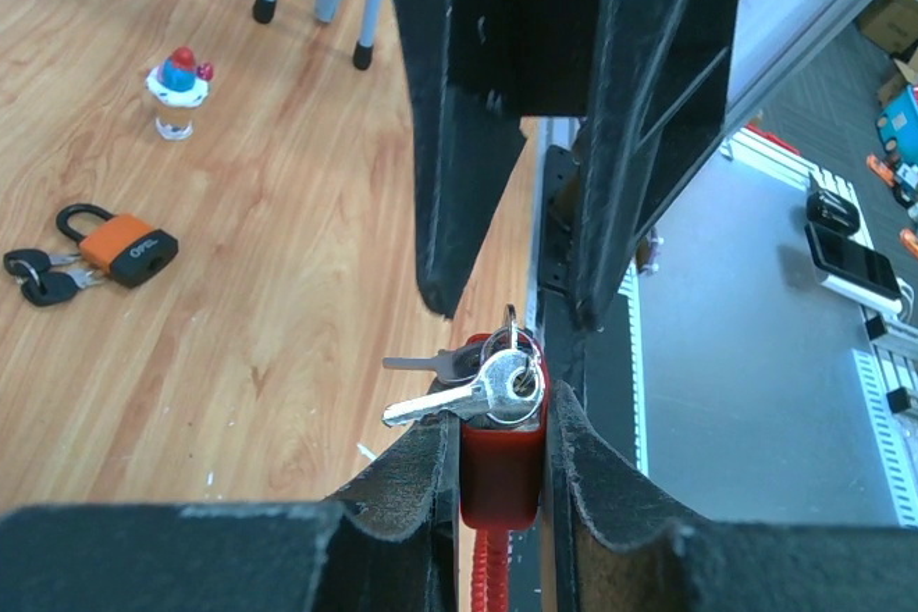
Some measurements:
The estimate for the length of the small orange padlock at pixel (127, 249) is 7.7 cm.
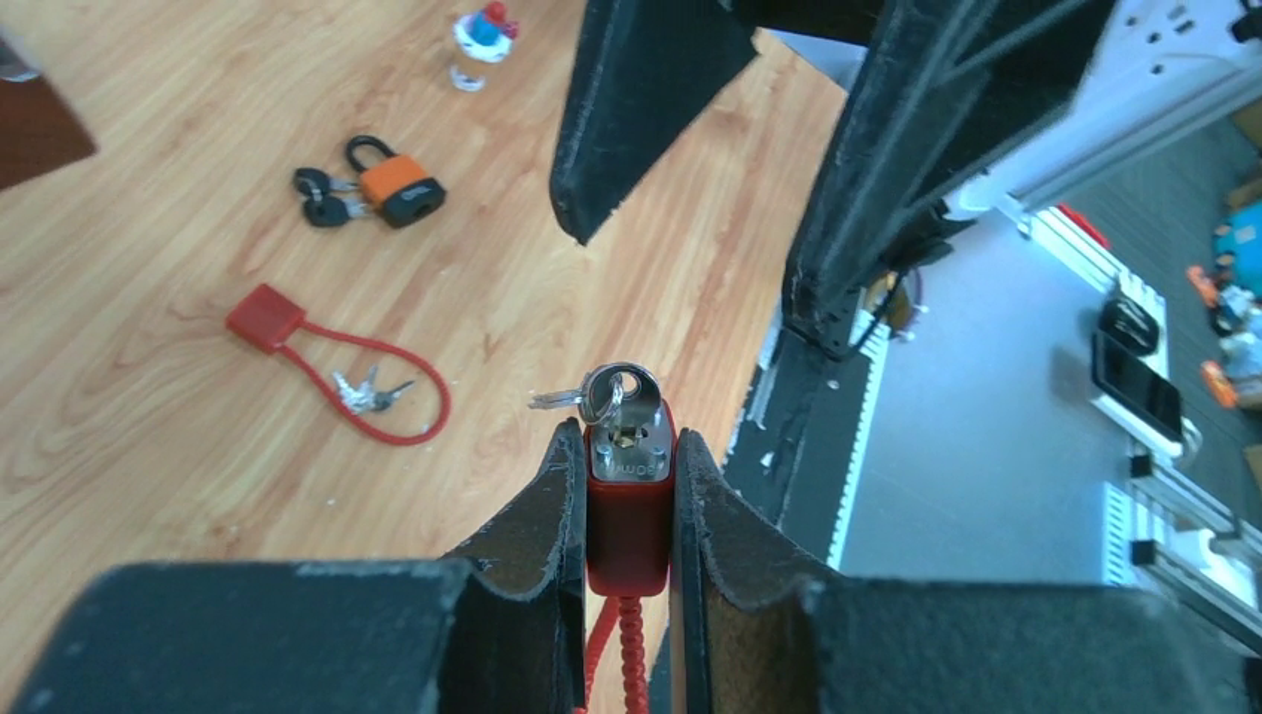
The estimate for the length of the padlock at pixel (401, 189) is 7.8 cm.
